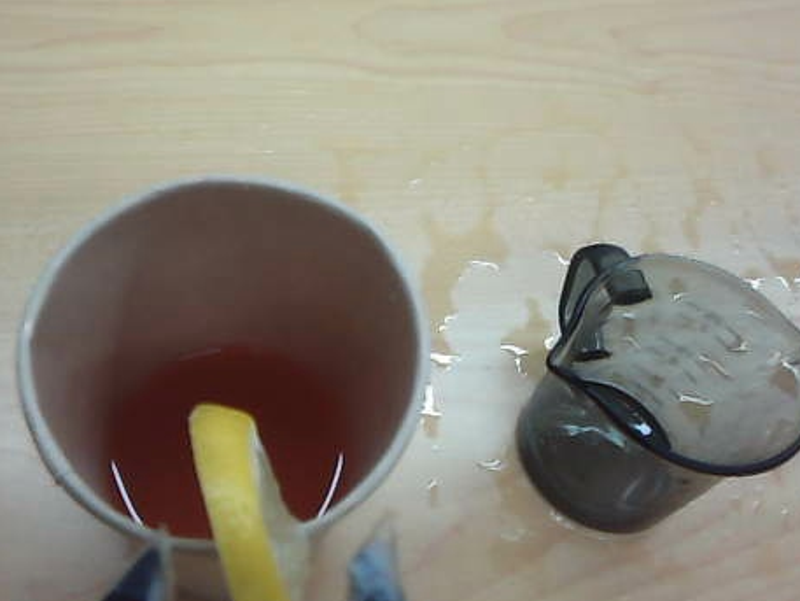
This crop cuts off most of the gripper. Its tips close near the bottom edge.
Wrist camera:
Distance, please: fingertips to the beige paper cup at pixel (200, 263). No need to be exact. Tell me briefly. Around 9 cm to the beige paper cup at pixel (200, 263).
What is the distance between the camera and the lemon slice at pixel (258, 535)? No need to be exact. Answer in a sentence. The depth is 11 cm.
